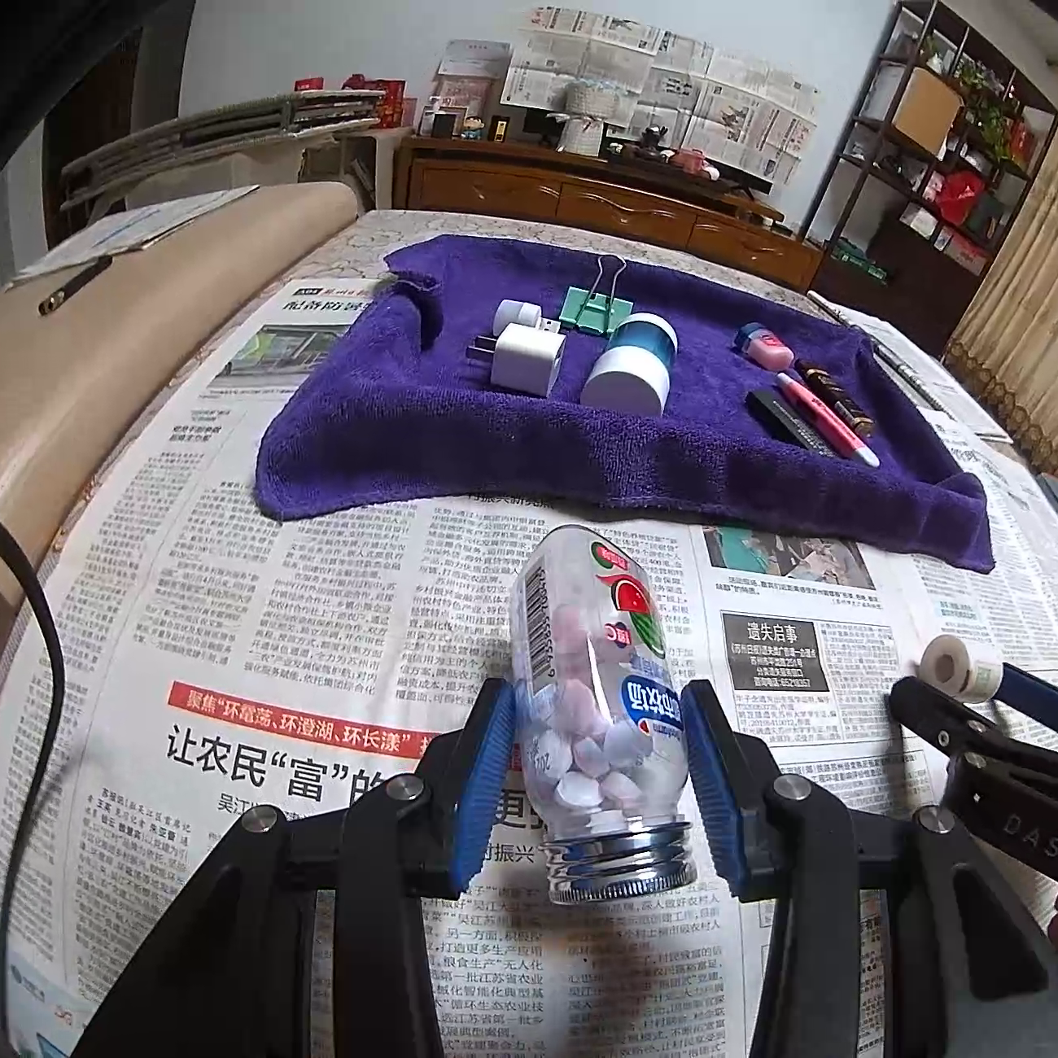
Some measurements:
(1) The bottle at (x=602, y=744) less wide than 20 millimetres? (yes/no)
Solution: no
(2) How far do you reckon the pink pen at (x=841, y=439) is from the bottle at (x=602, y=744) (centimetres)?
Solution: 24 centimetres
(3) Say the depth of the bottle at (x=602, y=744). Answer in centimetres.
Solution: 10 centimetres
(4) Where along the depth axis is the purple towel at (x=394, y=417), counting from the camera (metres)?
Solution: 0.16 metres
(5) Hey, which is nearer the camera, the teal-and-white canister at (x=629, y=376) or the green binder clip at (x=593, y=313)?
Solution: the teal-and-white canister
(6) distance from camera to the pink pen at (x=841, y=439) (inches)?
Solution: 10 inches
